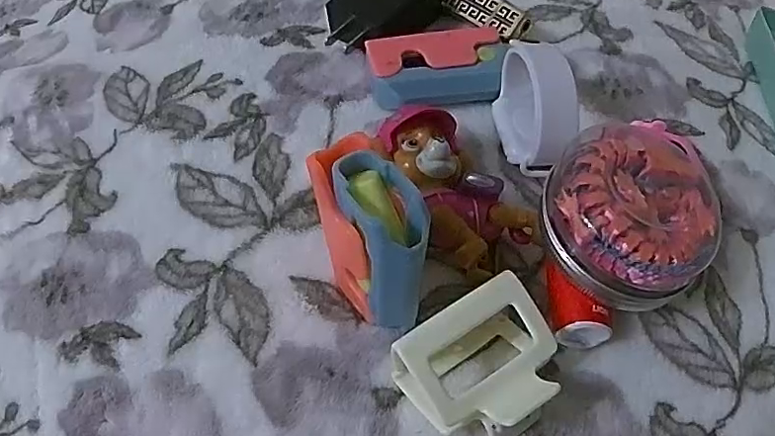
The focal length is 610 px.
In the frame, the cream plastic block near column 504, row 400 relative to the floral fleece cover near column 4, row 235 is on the right.
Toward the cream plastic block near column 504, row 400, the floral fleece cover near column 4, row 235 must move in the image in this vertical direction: down.
